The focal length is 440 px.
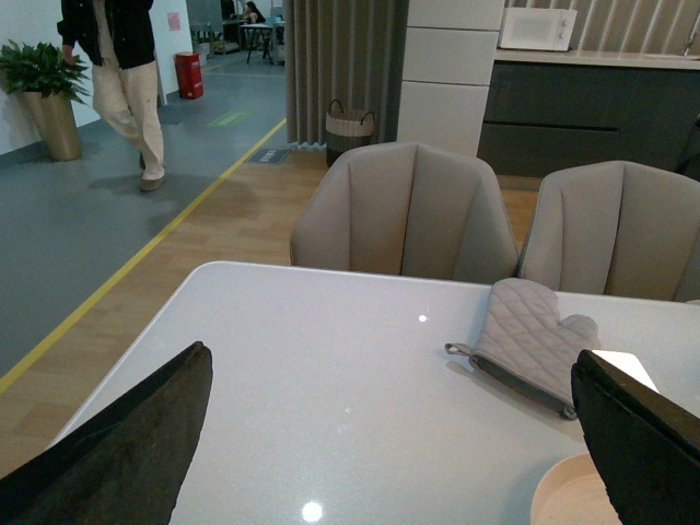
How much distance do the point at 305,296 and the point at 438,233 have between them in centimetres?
32.8

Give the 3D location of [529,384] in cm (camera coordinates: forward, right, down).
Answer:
(53.4, 22.2, 14.2)

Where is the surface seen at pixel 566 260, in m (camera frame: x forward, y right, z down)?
(0.875, 0.436, -0.015)

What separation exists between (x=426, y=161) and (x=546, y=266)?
12.21 inches

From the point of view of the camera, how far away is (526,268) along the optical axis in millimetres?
822

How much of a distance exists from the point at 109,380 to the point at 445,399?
434 mm

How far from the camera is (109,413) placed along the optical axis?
74 mm

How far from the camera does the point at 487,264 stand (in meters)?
0.86

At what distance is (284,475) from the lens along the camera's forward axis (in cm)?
45.5

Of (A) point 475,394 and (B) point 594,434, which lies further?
(A) point 475,394

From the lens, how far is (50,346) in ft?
5.36

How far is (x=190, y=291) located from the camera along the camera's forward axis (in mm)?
753

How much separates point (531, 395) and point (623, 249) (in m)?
0.52

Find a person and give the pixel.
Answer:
(120, 76)

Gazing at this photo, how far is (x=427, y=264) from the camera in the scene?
93.9 cm

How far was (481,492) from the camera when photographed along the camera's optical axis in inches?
17.25

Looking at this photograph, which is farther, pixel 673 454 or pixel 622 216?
pixel 622 216

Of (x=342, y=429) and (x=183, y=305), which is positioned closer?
(x=342, y=429)
